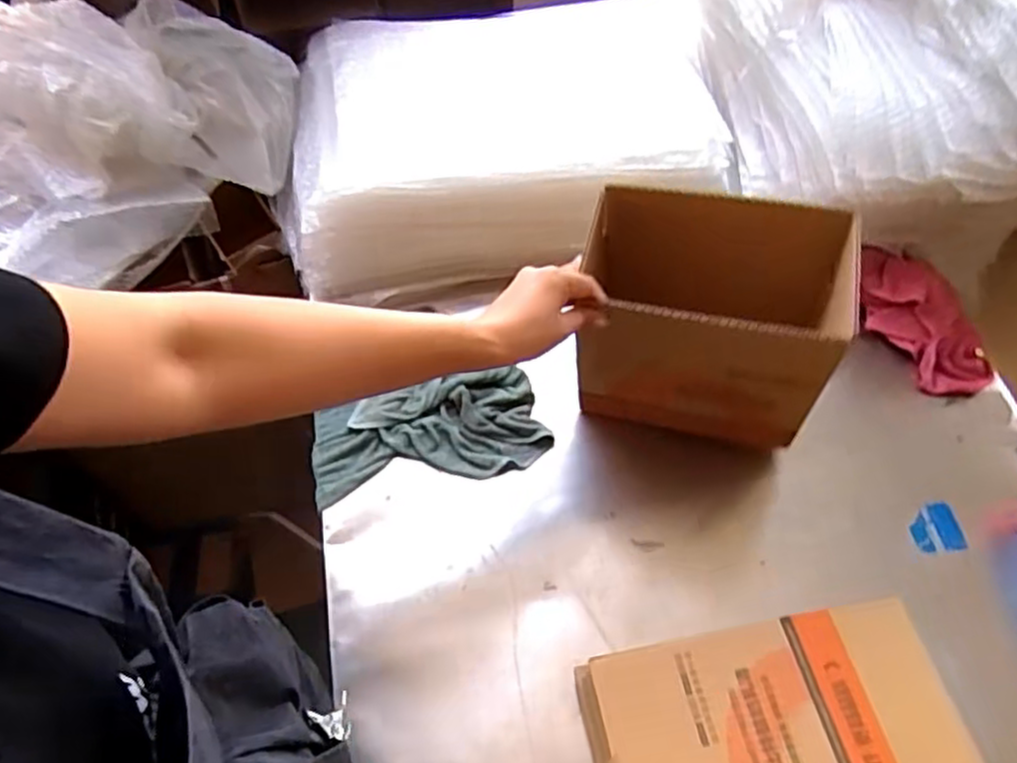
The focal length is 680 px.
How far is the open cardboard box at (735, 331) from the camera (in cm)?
68.6
